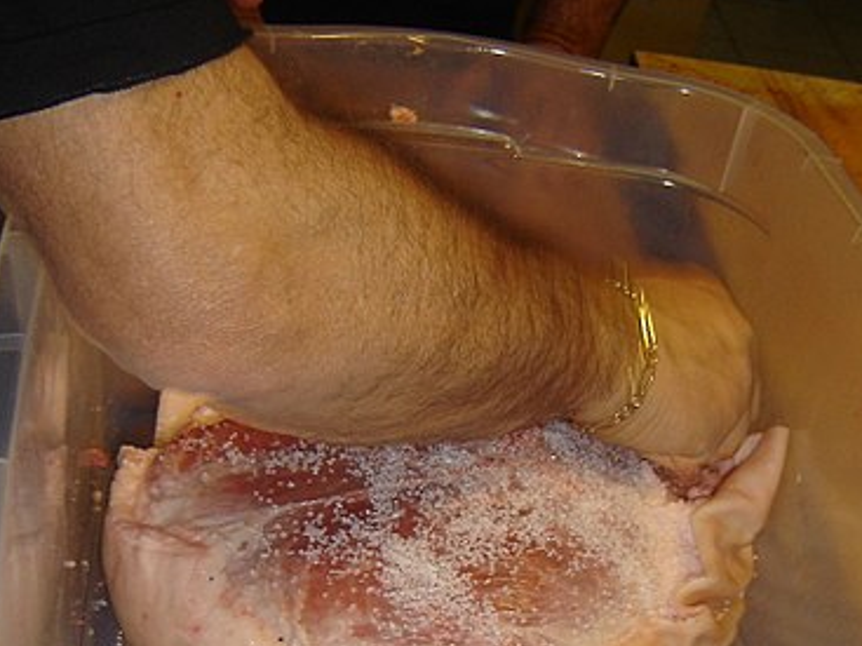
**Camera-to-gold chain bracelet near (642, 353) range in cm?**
about 106.1 centimetres

